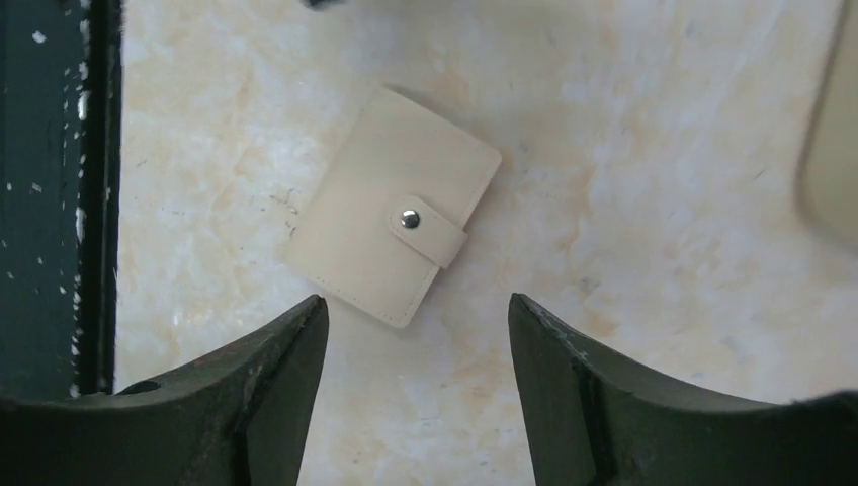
The card holder measures 7.8 cm across.
The card holder lies at roughly 22.3 cm from the camera.
